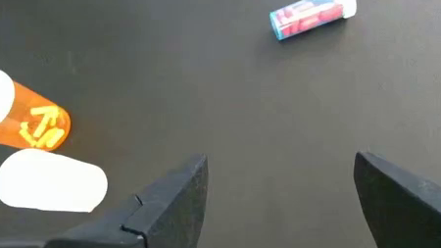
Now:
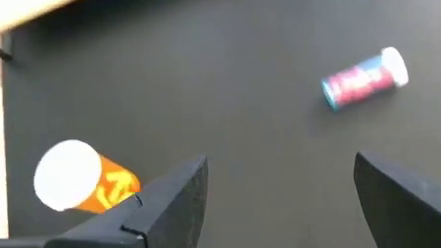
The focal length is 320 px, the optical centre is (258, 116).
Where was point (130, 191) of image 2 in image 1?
[58, 127]
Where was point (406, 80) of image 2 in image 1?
[354, 11]
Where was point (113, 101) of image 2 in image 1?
[38, 31]
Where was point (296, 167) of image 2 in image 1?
[239, 100]
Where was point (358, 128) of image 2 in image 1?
[304, 62]
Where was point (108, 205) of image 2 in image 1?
[32, 142]
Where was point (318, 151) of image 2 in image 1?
[262, 85]
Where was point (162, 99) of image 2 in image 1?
[95, 29]
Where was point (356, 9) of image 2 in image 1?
out of view
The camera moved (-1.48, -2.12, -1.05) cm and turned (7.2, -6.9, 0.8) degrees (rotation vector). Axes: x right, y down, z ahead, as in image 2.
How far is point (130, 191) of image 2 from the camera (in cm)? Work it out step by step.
In image 1: (58, 127)
Lens distortion: small
Corrected for the turn = (58, 127) rotated by (-7.2, 6.9, -0.8) degrees = (106, 168)
Parallax in x = 106 − 130 = -24 px
Pixels from centre = 106 − 258 = -152 px
Depth = (focal length × move right − pixels from centre × move ahead) ÷ parallax = (320 × (-1.48) − (-152) × (-1.05)) ÷ (-24) = (-473.6 − 159.6) ÷ (-24) = -633.2 ÷ (-24) = 26.4 cm
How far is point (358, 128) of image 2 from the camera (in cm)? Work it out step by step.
In image 1: (304, 62)
Lens distortion: small
Corrected for the turn = (304, 62) rotated by (-7.2, 6.9, -0.8) degrees = (343, 101)
Parallax in y = 101 − 128 = -27 px
Pixels from centre = 101 − 116 = -15 px
Depth = (focal length × move down − pixels from centre × move ahead) ÷ parallax = (320 × (-2.12) − (-15) × (-1.05)) ÷ (-27) = (-678.4 − 15.75) ÷ (-27) = -694.15 ÷ (-27) = 25.7 cm
